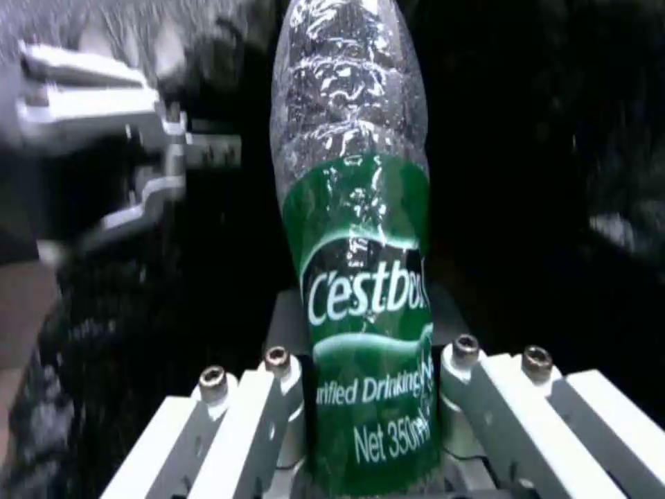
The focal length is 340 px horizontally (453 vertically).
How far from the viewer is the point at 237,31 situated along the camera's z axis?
39.3 cm

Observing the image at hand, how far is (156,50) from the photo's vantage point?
1.220ft

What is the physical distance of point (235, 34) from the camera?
0.39m
